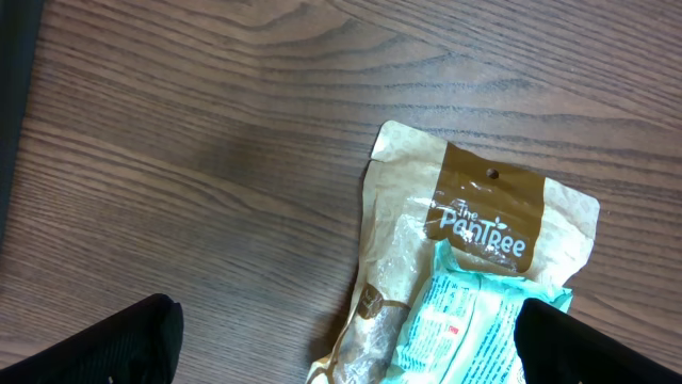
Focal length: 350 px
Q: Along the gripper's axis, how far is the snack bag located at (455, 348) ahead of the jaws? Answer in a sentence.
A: Ignoring sideways offset, the snack bag located at (455, 348) is ahead of the fingertips along the tool axis by 68 millimetres.
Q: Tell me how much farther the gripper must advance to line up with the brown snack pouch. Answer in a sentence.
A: The forward offset of the brown snack pouch from the gripper's fingertips along the gripper's pointing direction is 111 millimetres.
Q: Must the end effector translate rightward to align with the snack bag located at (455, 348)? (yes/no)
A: Yes.
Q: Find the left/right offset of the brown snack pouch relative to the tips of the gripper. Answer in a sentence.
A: For the fingers to line up with the brown snack pouch, the hand should shift 106 millimetres right.
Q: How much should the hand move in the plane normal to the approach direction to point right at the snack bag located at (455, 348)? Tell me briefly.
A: You'd move 66 millimetres right and 95 millimetres down.
